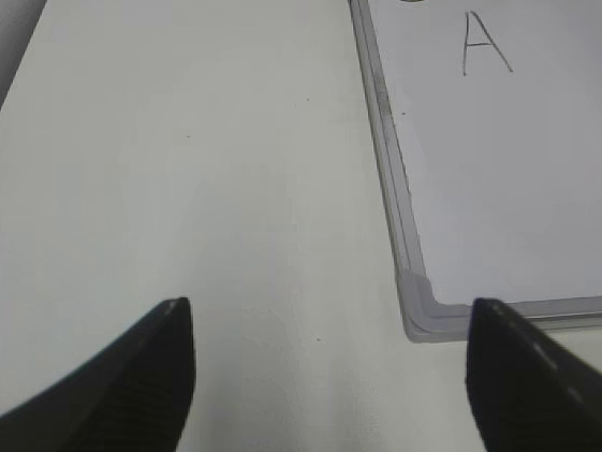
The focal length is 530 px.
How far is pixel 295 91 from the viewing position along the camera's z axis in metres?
0.504

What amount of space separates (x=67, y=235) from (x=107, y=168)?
0.236 ft

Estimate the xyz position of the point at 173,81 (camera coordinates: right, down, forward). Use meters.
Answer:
(-0.128, -0.146, 0.527)

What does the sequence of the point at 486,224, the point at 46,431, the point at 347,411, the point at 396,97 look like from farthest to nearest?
the point at 396,97 > the point at 486,224 > the point at 347,411 > the point at 46,431

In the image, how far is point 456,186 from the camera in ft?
1.356

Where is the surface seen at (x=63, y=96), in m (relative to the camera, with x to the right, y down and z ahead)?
(-0.235, -0.129, 0.526)

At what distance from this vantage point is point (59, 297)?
1.290 ft

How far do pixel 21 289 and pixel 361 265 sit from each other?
25.1 cm

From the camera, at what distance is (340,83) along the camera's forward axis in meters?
0.505

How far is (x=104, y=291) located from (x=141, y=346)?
12.61 inches

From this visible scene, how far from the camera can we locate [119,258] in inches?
16.10

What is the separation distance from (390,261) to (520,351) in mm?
297

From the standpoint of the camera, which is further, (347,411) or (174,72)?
(174,72)

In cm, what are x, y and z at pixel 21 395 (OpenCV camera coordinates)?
(-18.0, 10.9, 35.4)

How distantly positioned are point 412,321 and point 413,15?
34.7 centimetres

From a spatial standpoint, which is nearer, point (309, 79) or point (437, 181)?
point (437, 181)

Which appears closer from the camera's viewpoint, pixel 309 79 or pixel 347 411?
pixel 347 411

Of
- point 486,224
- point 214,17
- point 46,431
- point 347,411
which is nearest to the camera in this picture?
point 46,431

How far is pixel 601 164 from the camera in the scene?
41.4cm

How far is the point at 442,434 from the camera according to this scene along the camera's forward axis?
319 mm

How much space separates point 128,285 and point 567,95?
0.401m

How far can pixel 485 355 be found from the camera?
4.23 inches

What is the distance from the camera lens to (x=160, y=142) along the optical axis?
0.479m
